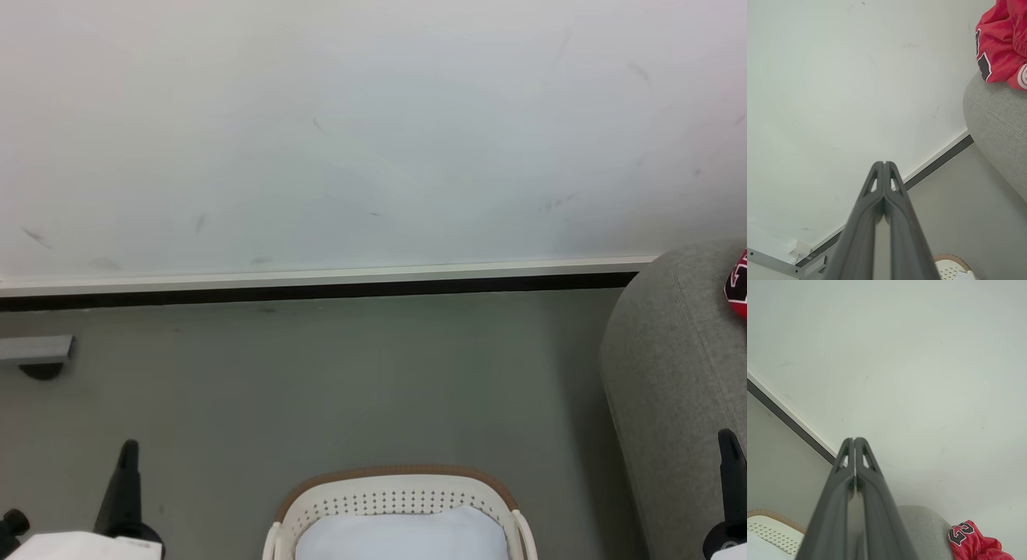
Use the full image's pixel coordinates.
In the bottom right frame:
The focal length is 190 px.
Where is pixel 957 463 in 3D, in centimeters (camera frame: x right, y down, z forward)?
(29.2, 18.4, 85.5)

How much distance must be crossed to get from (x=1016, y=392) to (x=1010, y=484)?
46.8 centimetres

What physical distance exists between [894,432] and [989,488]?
543 millimetres

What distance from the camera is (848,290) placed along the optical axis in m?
0.505

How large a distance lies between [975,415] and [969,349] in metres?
0.238

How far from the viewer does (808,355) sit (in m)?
0.582

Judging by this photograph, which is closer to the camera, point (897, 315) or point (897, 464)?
point (897, 315)

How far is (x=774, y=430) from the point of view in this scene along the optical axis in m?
0.644

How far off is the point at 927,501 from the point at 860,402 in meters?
0.647

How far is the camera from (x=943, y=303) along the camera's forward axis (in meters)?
0.543

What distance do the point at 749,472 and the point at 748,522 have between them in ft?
0.670

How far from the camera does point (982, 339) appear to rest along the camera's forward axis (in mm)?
600

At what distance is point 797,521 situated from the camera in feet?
1.785

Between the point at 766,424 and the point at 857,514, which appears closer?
the point at 766,424

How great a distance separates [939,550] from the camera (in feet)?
1.810

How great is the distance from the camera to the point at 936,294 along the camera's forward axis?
53.1 cm

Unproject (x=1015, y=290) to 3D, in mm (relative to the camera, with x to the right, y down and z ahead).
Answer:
(323, -330, 540)

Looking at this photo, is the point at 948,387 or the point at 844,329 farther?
the point at 948,387

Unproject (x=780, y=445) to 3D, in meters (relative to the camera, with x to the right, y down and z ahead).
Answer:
(-0.387, 0.094, 0.634)

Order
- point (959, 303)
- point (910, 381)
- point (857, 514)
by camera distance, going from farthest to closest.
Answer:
point (857, 514)
point (910, 381)
point (959, 303)

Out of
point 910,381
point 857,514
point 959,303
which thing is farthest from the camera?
point 857,514

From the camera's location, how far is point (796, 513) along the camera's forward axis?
1.822 feet

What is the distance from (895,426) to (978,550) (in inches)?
17.89
